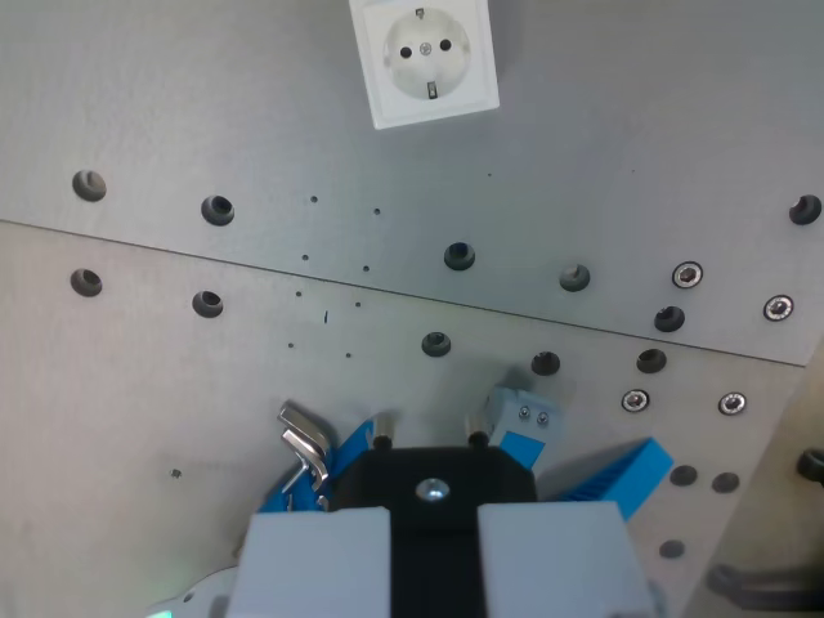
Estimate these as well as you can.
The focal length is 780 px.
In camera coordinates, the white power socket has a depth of 373 millimetres.
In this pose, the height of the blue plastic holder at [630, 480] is 27 millimetres.
